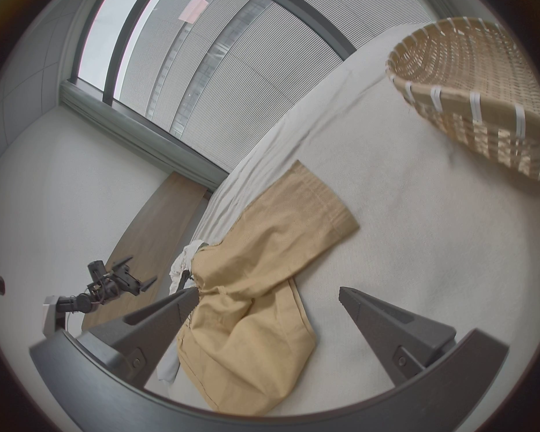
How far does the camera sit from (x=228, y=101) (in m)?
0.94

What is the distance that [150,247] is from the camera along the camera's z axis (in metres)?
0.88

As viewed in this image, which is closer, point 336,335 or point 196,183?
point 336,335

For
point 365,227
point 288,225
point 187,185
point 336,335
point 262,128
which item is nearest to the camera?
point 336,335

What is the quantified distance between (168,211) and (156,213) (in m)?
0.10

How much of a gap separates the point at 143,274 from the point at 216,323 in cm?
95.5

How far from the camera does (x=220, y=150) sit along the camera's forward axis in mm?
1282

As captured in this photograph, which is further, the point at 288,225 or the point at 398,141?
the point at 288,225

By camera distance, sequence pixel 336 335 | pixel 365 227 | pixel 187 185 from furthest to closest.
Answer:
pixel 187 185 > pixel 365 227 > pixel 336 335

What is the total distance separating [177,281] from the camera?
0.60 meters

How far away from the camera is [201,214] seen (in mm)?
1273

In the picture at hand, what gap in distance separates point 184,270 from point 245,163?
2.326 ft

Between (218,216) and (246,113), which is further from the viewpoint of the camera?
(246,113)

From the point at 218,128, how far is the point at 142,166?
0.83 metres

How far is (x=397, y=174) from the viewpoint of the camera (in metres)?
0.13

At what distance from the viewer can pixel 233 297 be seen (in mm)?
224

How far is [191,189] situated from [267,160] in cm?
109.3

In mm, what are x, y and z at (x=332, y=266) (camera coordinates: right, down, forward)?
(65, 53, 144)

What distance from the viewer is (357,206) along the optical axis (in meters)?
0.16

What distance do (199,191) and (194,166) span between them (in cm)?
25.9

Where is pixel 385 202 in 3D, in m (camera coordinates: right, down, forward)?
(0.116, -0.013, 0.129)

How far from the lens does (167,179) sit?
1209 millimetres

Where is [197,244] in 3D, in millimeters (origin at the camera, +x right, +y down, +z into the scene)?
(-329, 128, 639)
